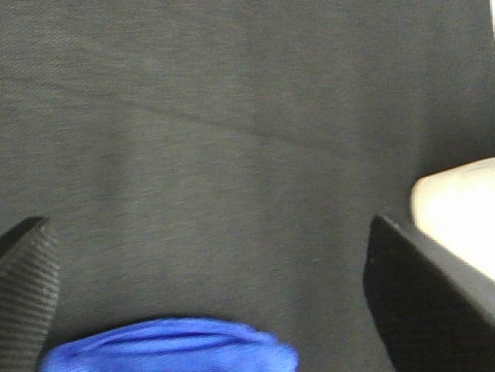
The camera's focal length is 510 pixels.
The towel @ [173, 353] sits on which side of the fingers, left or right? left
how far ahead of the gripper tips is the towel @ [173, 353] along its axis approximately 0.127 meters
